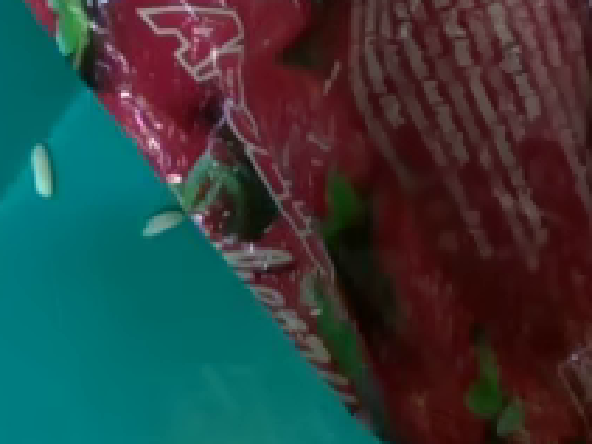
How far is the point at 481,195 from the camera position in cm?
8.6

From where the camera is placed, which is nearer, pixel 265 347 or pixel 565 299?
pixel 565 299

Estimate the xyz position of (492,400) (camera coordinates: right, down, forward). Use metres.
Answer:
(0.020, 0.019, 0.093)

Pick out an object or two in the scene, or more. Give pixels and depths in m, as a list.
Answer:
- crumpled red wrapper (413, 111): 0.080 m

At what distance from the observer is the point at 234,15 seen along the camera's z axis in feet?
0.290

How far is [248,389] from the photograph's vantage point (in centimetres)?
12.8

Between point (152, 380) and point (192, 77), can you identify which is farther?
point (152, 380)

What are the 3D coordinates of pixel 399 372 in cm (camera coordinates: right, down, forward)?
(1.1, 1.5, 9.4)

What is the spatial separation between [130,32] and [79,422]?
0.199ft

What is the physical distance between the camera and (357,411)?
0.102 m

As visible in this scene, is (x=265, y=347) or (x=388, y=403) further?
(x=265, y=347)

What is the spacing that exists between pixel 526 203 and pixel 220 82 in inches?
1.28

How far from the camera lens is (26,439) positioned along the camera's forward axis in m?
0.135

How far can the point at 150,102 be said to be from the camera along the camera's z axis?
9.9 cm

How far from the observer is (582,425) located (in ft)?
0.308

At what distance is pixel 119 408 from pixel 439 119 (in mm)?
70

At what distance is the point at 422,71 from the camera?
0.256 ft

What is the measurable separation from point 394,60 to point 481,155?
0.51 inches
